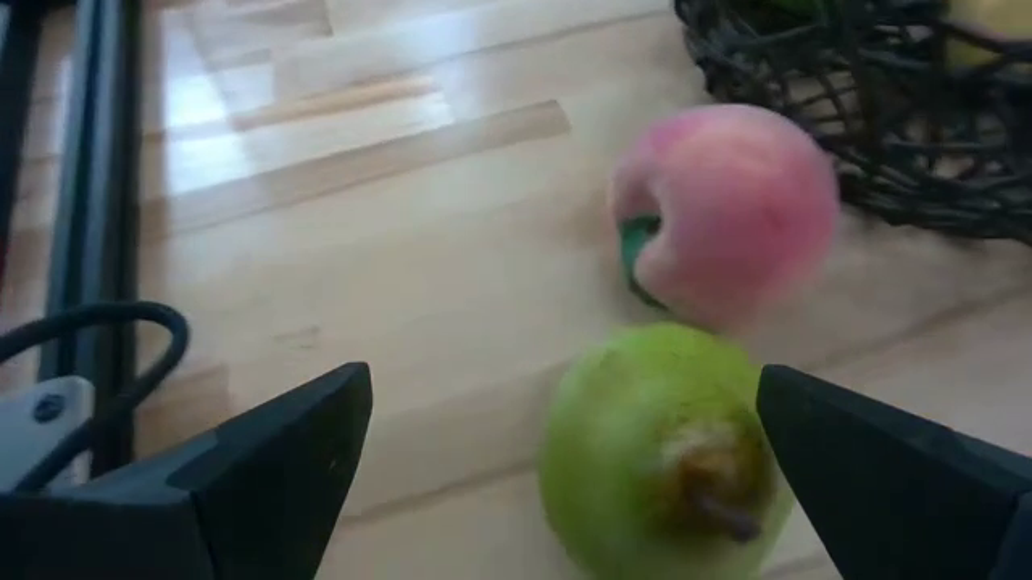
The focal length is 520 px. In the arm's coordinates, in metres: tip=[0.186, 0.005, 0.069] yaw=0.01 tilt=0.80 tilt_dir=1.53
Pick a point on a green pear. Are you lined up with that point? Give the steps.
Green pear: at (661, 451)
Going straight down, the gripper lands at: (552, 423)
Gap right in the picture ≈ 0.024 m
Gap up in the picture ≈ -0.011 m
Picture right, in the arm's axes = (cos(yaw), sin(yaw)) = (cos(0.01), sin(0.01)) = (1.000, 0.010)
Picture up, in the arm's axes = (-sin(yaw), cos(yaw)) = (-0.010, 1.000)
Move = gap right * picture right + gap up * picture up = 0.024 * (1.000, 0.010) + (-0.011) * (-0.010, 1.000) = (0.024, -0.011) m
Target = tip + move = (0.186, 0.005) + (0.024, -0.011) = (0.210, -0.006) m
Distance to move = sqrt(0.024^2 + (-0.011)^2) = 0.026 m
Lined up (within 0.02 m)? 0.026 >= 0.02, so no
